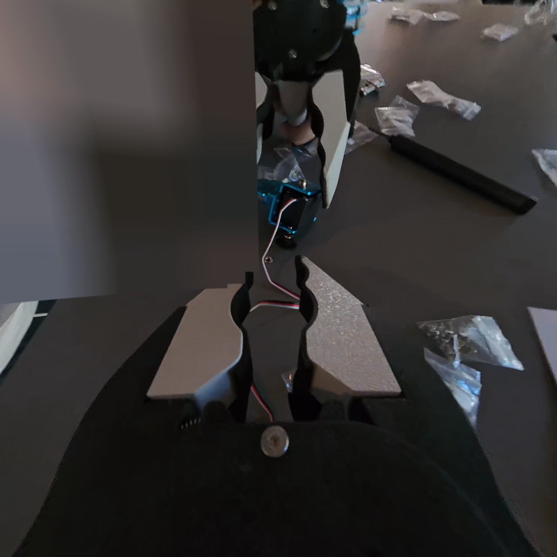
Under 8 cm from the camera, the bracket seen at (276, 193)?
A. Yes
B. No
B. No
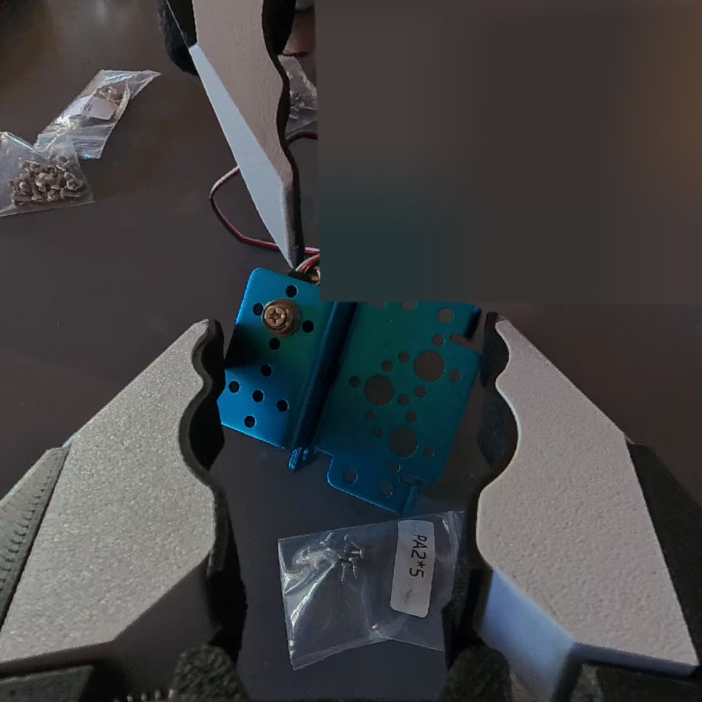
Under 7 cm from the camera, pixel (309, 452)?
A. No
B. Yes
A. No
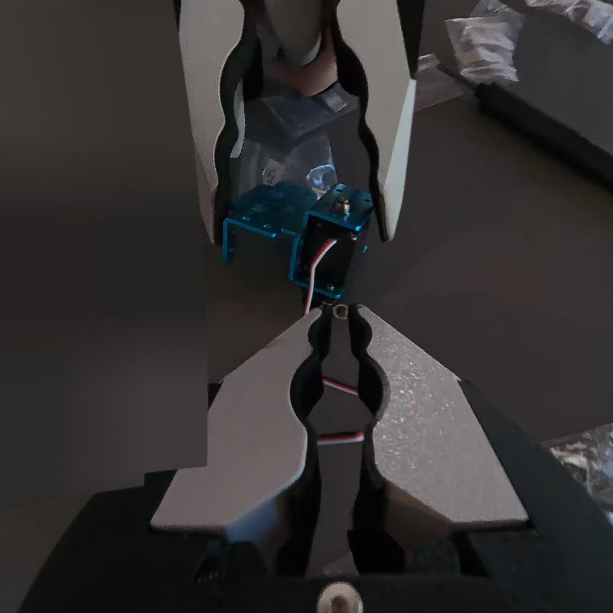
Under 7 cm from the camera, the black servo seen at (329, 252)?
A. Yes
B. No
B. No
